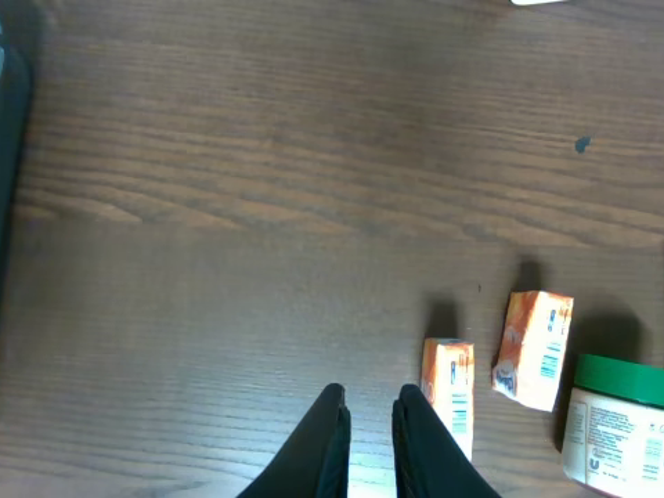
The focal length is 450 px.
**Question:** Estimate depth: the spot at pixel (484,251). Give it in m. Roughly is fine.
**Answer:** 0.34

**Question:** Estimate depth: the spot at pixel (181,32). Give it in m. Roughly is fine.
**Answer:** 0.36

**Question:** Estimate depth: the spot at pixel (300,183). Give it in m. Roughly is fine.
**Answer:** 0.35

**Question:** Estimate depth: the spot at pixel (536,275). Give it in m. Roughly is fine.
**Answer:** 0.34

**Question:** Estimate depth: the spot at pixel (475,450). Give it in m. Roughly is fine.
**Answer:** 0.32

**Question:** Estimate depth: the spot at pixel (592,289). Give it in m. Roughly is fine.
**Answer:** 0.33

